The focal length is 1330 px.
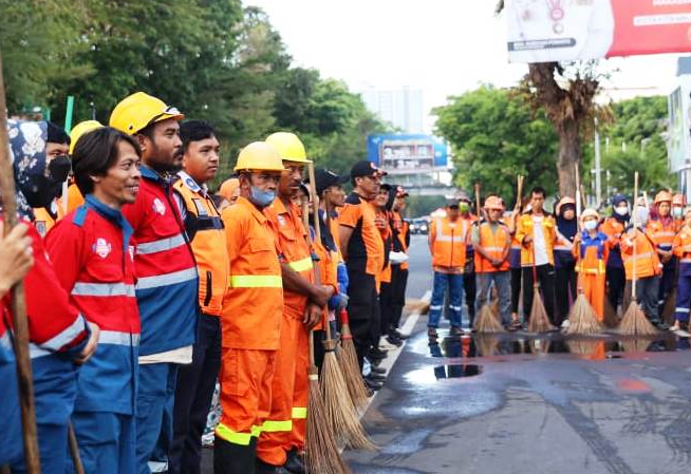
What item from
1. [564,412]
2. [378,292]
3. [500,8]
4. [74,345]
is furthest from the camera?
[500,8]

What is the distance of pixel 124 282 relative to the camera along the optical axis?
16.2ft

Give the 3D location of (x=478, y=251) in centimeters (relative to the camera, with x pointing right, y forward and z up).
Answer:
(175, 1760, -20)

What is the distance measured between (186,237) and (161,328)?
461mm

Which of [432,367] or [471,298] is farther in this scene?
[471,298]

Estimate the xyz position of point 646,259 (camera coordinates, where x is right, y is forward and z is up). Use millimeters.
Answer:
(4010, 17700, -296)

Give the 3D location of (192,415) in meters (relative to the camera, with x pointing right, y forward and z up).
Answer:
(-0.77, 6.75, -0.91)

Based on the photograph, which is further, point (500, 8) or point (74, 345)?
point (500, 8)

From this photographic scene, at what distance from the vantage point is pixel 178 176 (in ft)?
21.1

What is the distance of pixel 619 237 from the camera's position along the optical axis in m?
18.3

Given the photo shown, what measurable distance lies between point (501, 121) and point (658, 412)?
162ft

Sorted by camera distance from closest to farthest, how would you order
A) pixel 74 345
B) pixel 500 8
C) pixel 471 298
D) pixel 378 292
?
pixel 74 345
pixel 378 292
pixel 471 298
pixel 500 8

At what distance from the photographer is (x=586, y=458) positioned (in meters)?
8.22

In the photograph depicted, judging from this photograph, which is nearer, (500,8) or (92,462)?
(92,462)

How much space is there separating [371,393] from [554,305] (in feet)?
24.0

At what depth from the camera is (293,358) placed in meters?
7.57

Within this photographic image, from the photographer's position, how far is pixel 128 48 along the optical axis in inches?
1264

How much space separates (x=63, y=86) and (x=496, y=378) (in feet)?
55.3

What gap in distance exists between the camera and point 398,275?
17061 mm

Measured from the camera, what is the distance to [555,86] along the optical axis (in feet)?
91.9

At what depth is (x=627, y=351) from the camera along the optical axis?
48.2ft

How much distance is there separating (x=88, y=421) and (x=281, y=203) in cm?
341

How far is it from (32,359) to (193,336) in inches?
72.1
